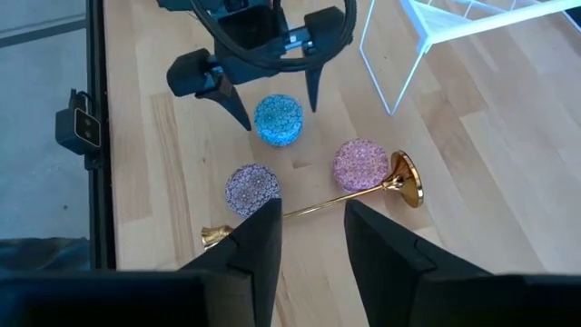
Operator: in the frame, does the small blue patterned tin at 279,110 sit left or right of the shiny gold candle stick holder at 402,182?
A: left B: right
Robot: A
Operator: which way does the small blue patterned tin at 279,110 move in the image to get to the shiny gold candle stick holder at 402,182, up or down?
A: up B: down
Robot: B
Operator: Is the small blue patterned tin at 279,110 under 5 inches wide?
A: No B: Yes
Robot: B
